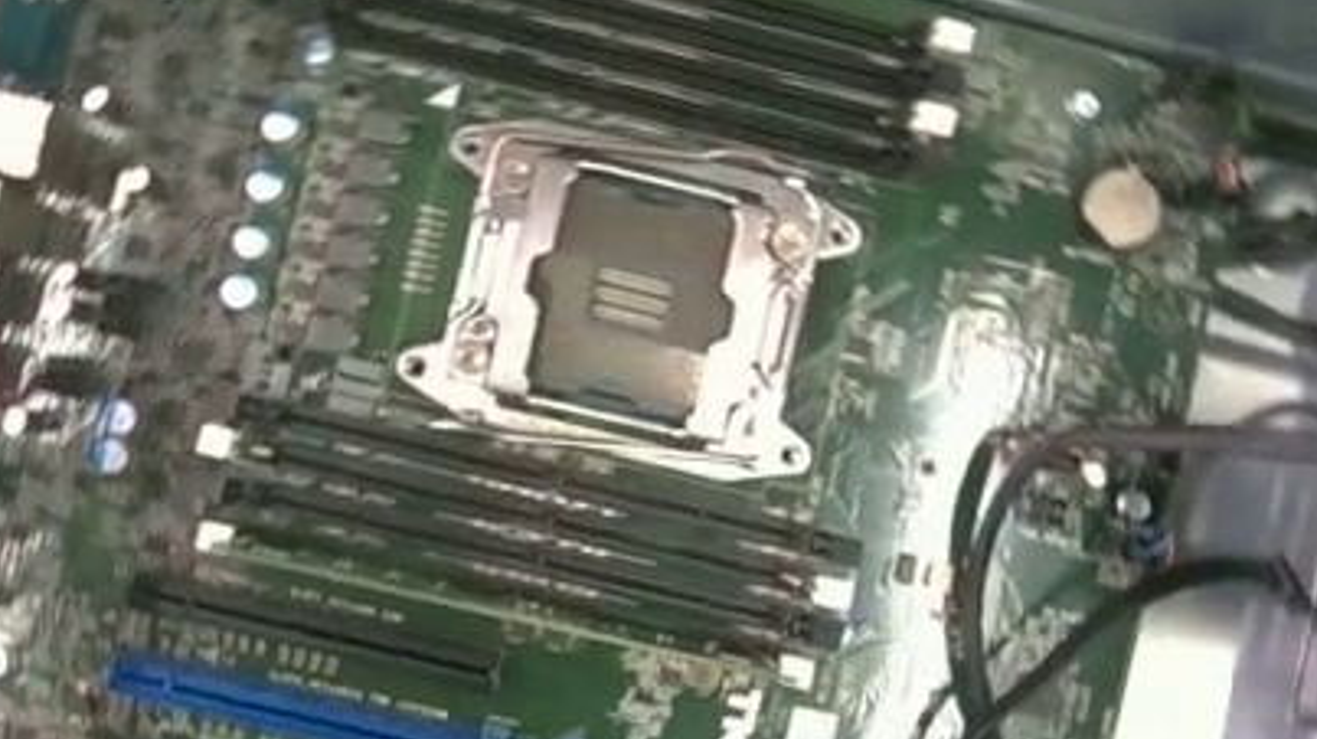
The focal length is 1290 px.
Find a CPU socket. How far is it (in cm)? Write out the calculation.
Pixel: (638, 276)
Endpoints: (465, 259), (800, 331)
Size in the image = √((800 - 465)² + (331 - 259)²) = 343 px
Actual size ≈ 8.4 cm
Depth = focal length × actual size / size in the image = 1290 × 8.4 / 343 = 31.6 cm
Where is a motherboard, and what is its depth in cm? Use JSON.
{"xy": [550, 305], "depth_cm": 31.4}
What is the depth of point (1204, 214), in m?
0.323
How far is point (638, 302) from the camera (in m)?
0.315
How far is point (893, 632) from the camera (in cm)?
31.7
